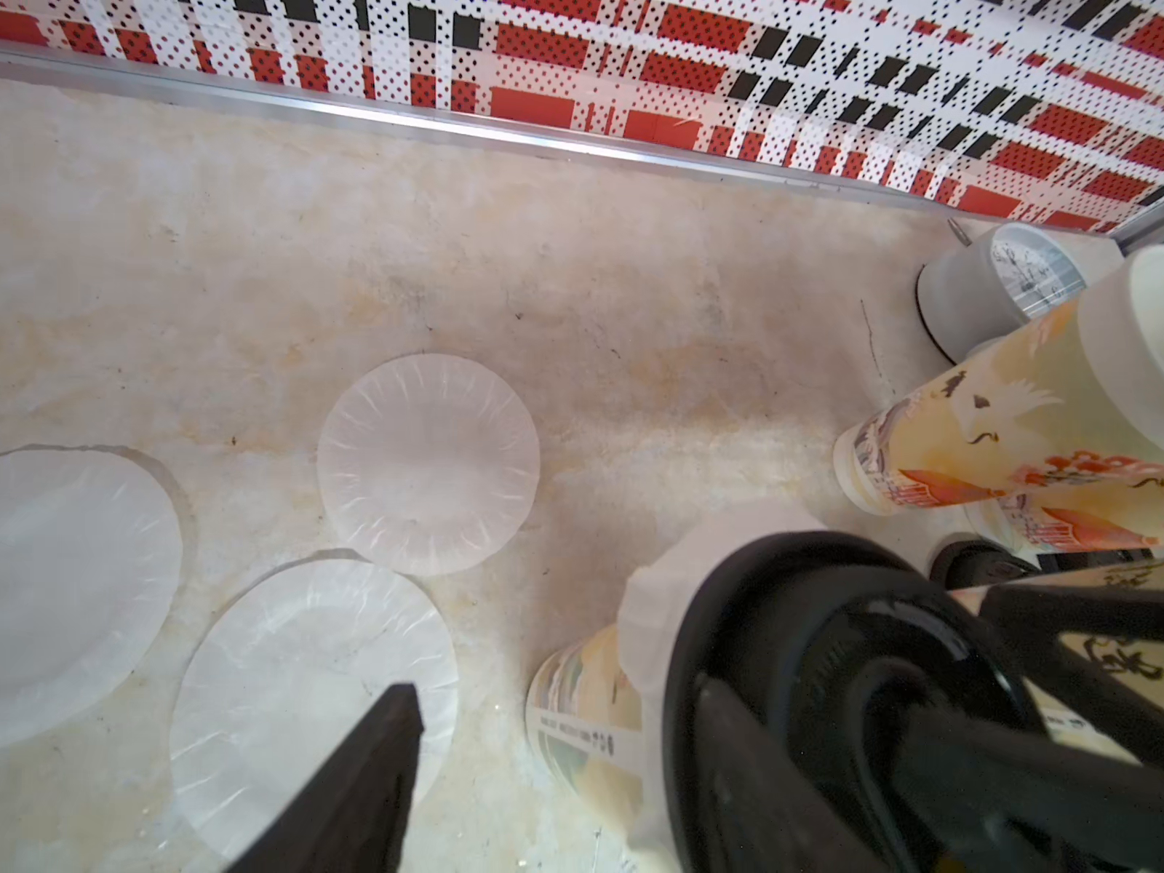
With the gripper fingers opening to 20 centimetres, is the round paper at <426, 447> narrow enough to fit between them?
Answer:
yes
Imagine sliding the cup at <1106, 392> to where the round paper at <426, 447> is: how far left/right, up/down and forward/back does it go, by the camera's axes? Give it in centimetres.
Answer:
left 28.9, down 2.3 and forward 8.2
